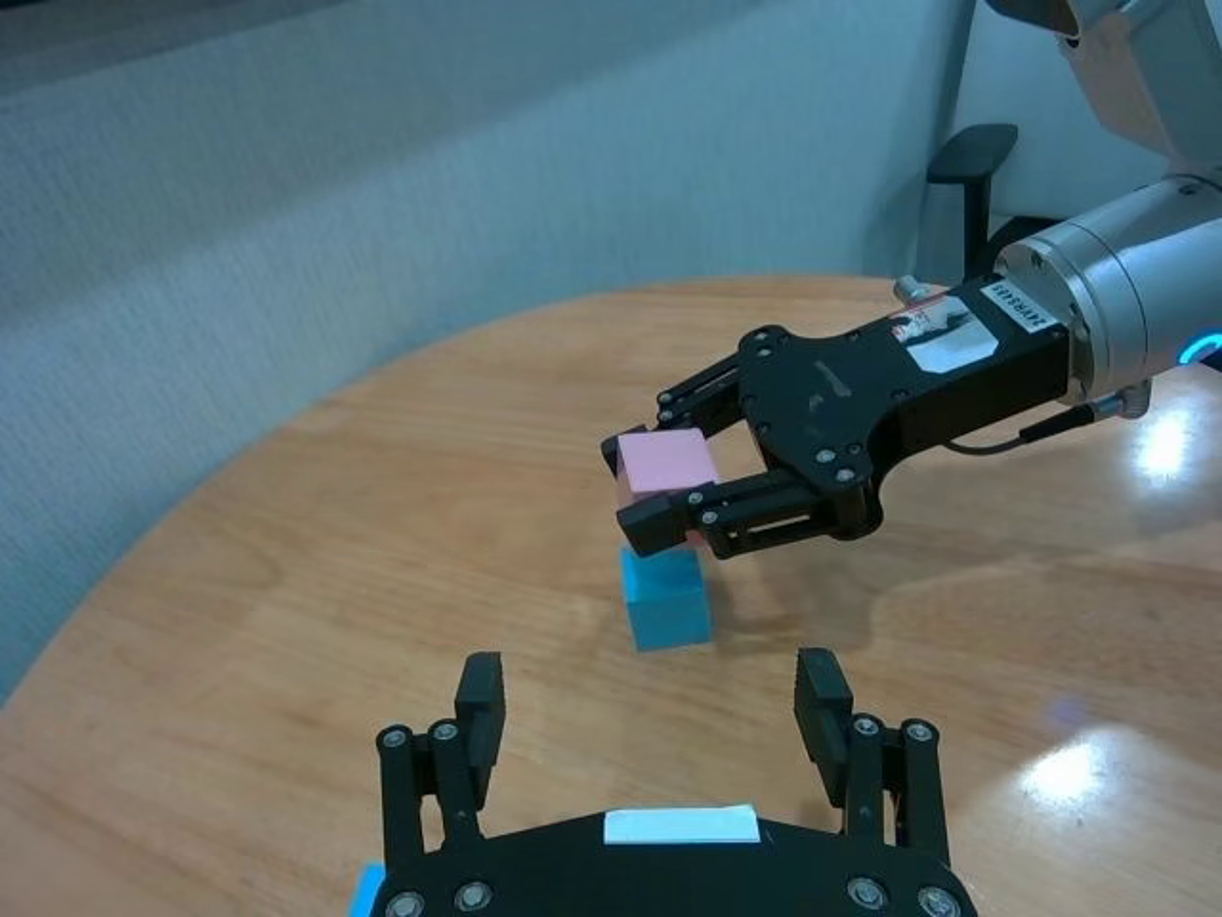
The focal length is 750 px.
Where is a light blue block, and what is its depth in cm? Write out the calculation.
Position in the image: (667, 595)
Opposite edges: (622, 601), (710, 594)
Apparent span = √((710 − 622)² + (601 − 594)²) = 88 px
Actual span ≈ 3.2 cm
Distance = focal length × actual span ÷ apparent span = 750 × 3.2 ÷ 88 = 27.3 cm
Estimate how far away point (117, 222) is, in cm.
37.9
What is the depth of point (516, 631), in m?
0.31
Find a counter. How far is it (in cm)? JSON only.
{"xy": [344, 572], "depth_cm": 36.0}
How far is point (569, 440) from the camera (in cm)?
41.3
